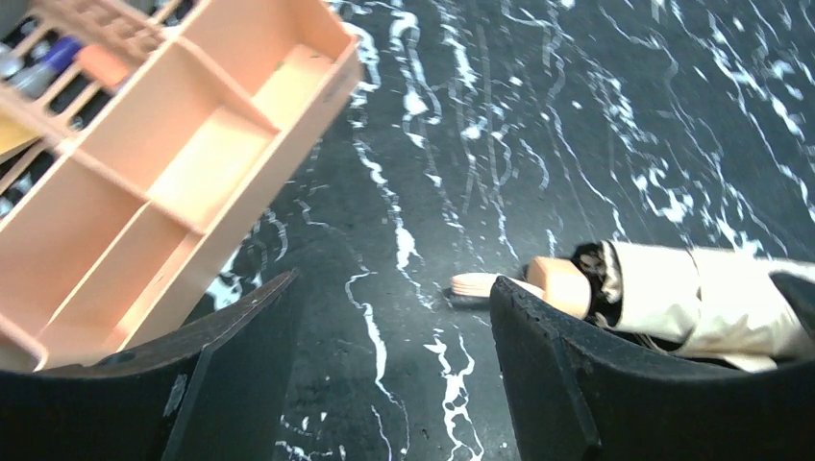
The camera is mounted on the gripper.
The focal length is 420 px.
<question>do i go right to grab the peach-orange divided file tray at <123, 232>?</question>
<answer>No</answer>
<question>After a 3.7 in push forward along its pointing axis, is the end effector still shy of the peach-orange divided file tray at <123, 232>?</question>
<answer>No</answer>
